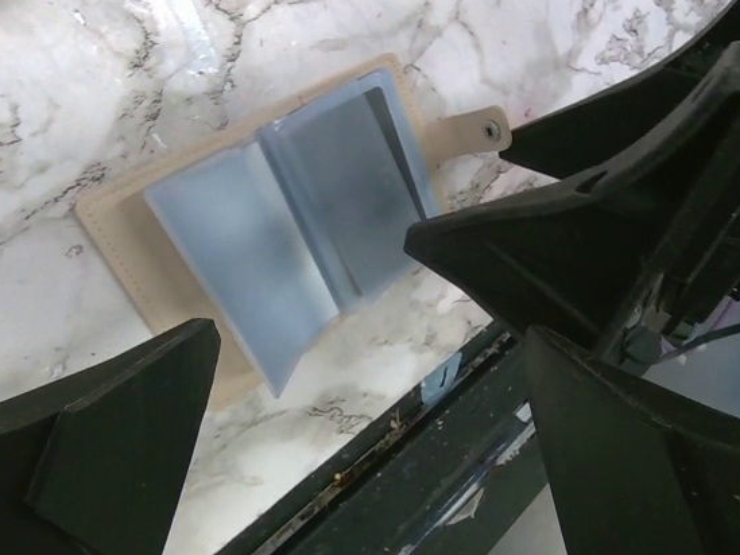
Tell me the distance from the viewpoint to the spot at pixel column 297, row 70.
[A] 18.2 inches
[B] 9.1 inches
B
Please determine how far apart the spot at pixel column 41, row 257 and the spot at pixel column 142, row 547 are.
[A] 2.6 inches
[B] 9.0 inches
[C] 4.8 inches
C
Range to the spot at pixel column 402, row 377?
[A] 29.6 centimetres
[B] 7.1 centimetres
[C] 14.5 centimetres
A
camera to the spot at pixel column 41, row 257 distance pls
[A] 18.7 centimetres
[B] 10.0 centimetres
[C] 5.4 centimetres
A
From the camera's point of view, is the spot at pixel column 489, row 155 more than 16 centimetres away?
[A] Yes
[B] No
A
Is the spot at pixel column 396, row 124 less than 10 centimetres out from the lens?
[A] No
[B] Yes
A
